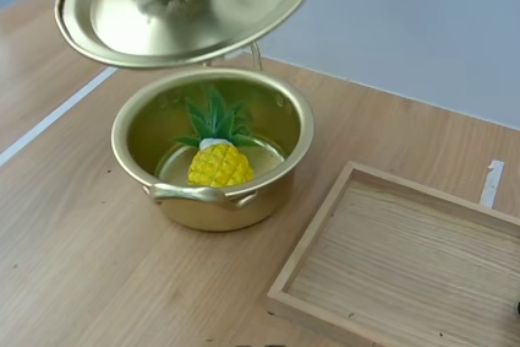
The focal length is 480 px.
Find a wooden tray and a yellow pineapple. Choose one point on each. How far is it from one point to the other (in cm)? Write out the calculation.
Wooden tray: at (405, 271), depth ≈ 38.4 cm
Yellow pineapple: at (218, 166), depth ≈ 38.9 cm
Gap in the image plane ≈ 17.5 cm
Depth gap = 38.9 - 38.4 = 0.5 cm
Straight-line distance = √(gap in the image plane² + depth gap²) = √(17.5² + 0.5²) = 17.5 cm
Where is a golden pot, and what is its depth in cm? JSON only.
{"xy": [151, 123], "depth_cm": 42.6}
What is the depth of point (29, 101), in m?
0.52
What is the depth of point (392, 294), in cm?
37.0
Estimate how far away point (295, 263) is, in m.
0.37
